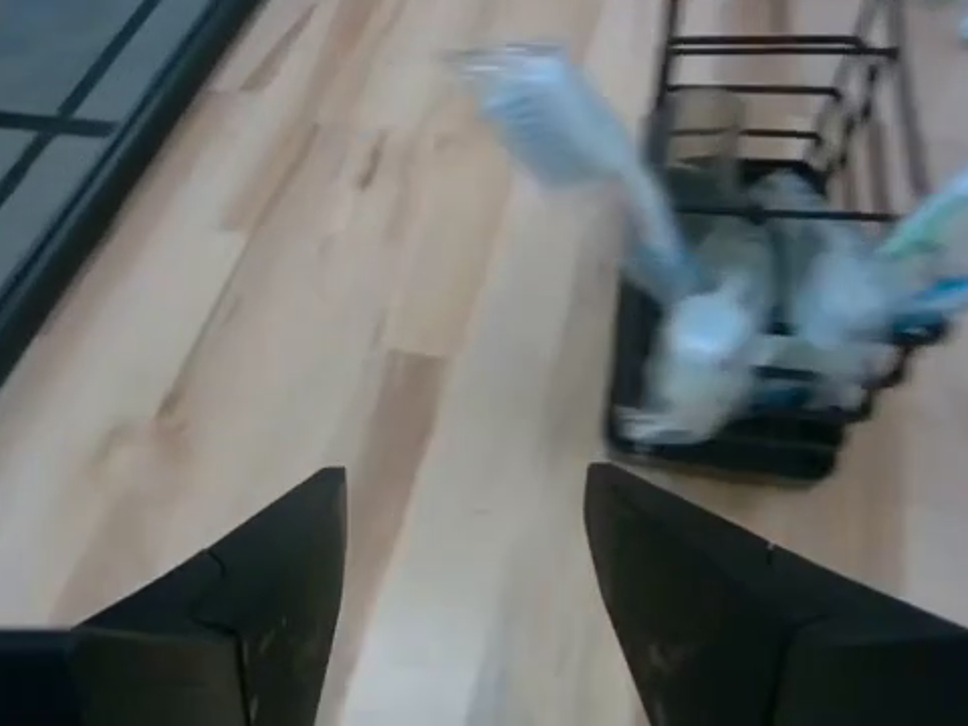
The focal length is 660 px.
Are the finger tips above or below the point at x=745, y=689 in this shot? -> Above
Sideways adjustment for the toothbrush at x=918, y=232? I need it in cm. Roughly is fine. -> 11cm right
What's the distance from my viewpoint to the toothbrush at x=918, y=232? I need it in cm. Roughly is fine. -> Roughly 15cm
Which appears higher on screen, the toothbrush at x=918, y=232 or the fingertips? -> The toothbrush at x=918, y=232
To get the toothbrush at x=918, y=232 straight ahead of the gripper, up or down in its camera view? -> Up
